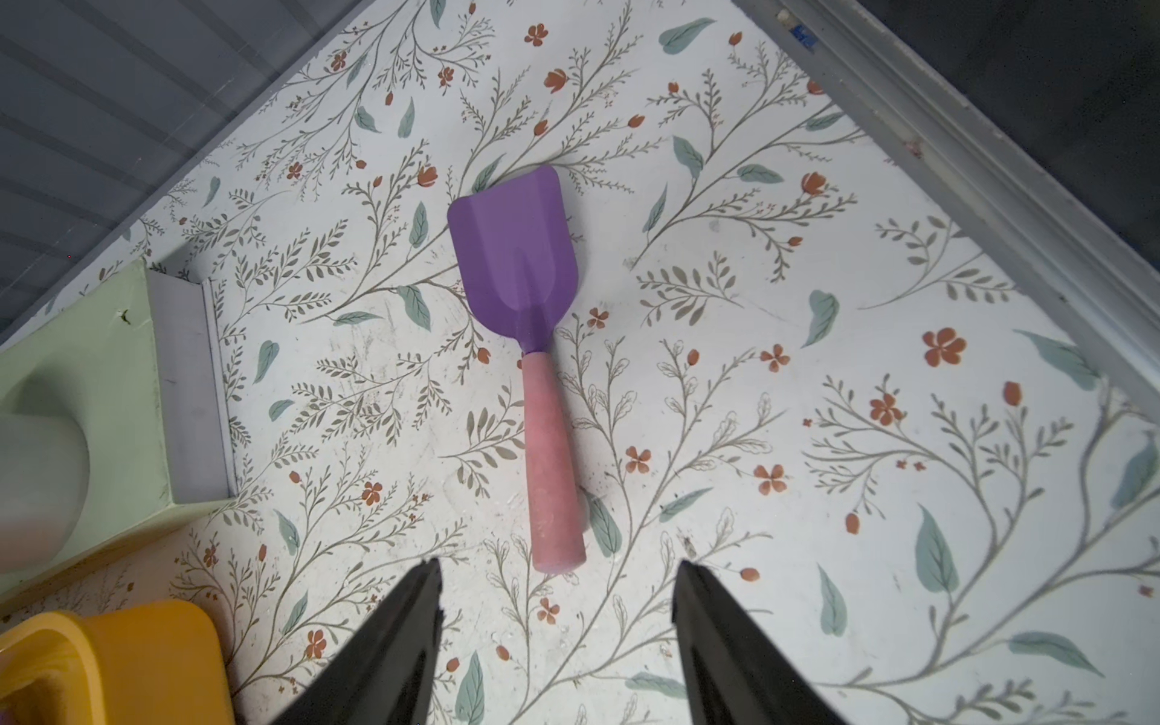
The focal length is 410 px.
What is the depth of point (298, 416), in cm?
28.5
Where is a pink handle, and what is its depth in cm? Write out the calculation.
Pixel: (553, 502)
Endpoints: (526, 464), (572, 461)
Size in pixels = √((572 − 526)² + (464 − 461)²) = 46 px
Actual size ≈ 2.3 cm
Distance = focal length × actual size / size in pixels = 410 × 2.3 / 46 = 20.5 cm
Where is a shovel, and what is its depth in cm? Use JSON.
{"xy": [509, 225], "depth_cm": 24.1}
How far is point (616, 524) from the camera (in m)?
0.21
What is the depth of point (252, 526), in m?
0.28
